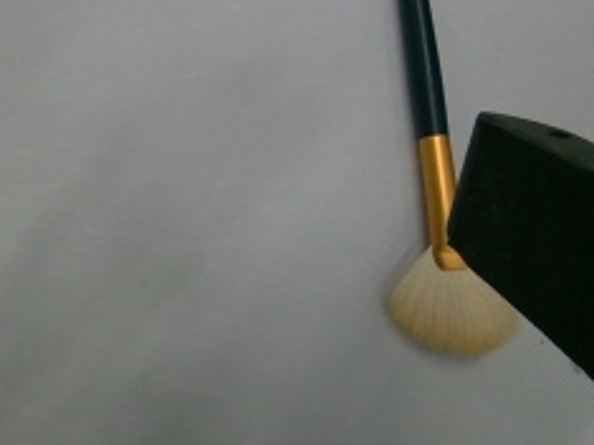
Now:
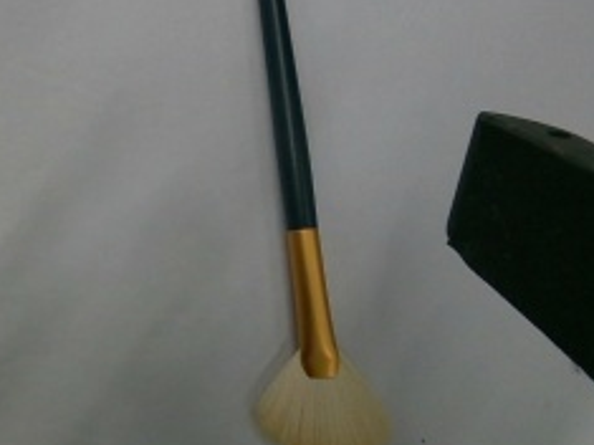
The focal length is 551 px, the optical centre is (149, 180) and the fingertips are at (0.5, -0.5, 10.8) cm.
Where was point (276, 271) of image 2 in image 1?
[407, 176]
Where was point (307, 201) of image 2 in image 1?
[438, 110]
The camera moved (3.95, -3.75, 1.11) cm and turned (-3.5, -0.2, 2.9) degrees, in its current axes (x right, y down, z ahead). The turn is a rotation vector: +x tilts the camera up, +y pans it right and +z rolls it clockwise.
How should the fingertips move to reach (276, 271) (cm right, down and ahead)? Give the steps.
In image 1: (407, 176)
Lens distortion: small
With the camera's turn undone = (407, 176) rotated by (3.5, 0.2, -2.9) degrees = (409, 129)
Disparity in y = 129 - 271 = -142 px
Pixels from centre = 129 - 180 = -51 px
Depth = (focal length * move down - pixels from centre * move ahead) / disparity = (551 * (-3.75) - (-51) * 1.11) / (-142) = (-2066.25 - (-56.61)) / (-142) = -2009.64 / (-142) = 14.2 cm
Right of the camera = (x - centre x) * depth / focal length = (276 - 149) * 14.2 / 551 = 3.3 cm
Down from the camera = (y - centre y) * depth / focal length = (271 - 180) * 14.2 / 551 = 2.3 cm
Offset = (right, down, depth) - fingertips = (3.3, 2.3, 14.2) - (0.5, -0.5, 10.8) = (2.8, 2.8, 3.4) cm
Between the fingers? no
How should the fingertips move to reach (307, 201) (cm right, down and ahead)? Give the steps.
In image 1: (438, 110)
Lens distortion: small
With the camera's turn undone = (438, 110) rotated by (3.5, 0.2, -2.9) degrees = (439, 61)
Disparity in y = 61 - 201 = -140 px
Pixels from centre = 61 - 180 = -119 px
Depth = (focal length * move down - pixels from centre * move ahead) / disparity = (551 * (-3.75) - (-119) * 1.11) / (-140) = (-2066.25 - (-132.09)) / (-140) = -1934.16 / (-140) = 13.8 cm
Right of the camera = (x - centre x) * depth / focal length = (307 - 149) * 13.8 / 551 = 4.0 cm
Down from the camera = (y - centre y) * depth / focal length = (201 - 180) * 13.8 / 551 = 0.5 cm
Offset = (right, down, depth) - fingertips = (4.0, 0.5, 13.8) - (0.5, -0.5, 10.8) = (3.5, 1.0, 3.0) cm
Between the fingers? no
